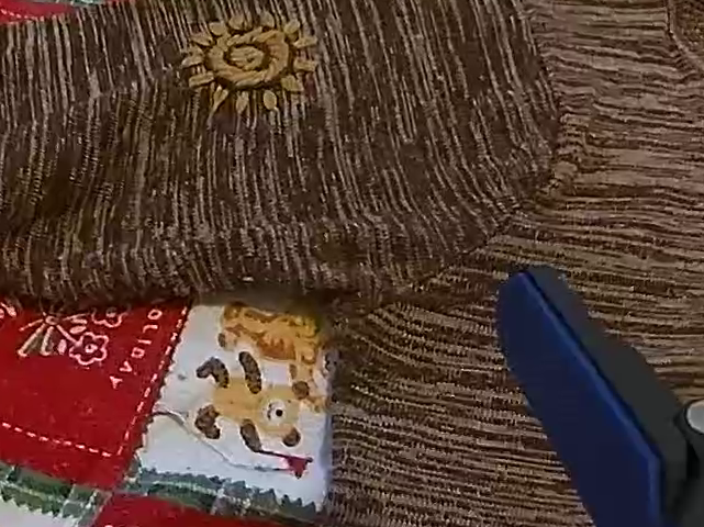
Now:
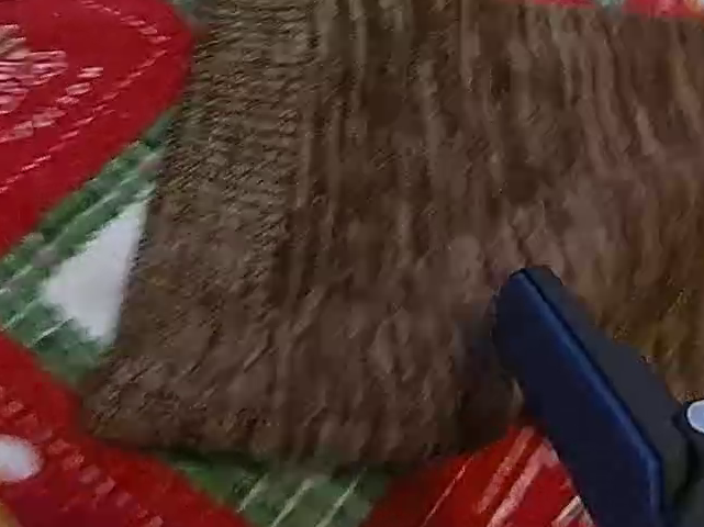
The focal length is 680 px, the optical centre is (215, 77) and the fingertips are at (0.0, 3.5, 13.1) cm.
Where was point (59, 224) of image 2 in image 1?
out of view
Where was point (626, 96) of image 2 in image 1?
[82, 65]
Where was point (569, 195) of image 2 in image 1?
[15, 144]
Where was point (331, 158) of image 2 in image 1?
out of view
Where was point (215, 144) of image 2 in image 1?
out of view
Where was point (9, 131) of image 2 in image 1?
out of view
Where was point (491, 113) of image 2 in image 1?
out of view
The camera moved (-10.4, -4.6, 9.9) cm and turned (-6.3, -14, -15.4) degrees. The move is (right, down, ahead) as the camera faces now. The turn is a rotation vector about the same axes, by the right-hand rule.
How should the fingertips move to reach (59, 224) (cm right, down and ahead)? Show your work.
In image 1: out of view, so can't triangulate
Estimated depth ≈ 15.0 cm
Right of the camera ≈ -3.6 cm
Down from the camera ≈ 3.4 cm
Offset = (right, down, depth) - fingertips = (-3.6, 3.4, 15.0) - (0.0, 3.5, 13.1) = (-3.6, -0.1, 1.9) cm
Between the fingers? no
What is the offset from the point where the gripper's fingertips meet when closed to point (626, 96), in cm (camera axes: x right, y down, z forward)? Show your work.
In image 1: (82, 65)
Lens distortion: too large to triangulate
Estimated depth ≈ 17.7 cm
Right of the camera ≈ 12.3 cm
Down from the camera ≈ 0.6 cm
Offset = (right, down, depth) - fingertips = (12.3, 0.6, 17.7) - (0.0, 3.5, 13.1) = (12.3, -2.9, 4.6) cm
Between the fingers? no
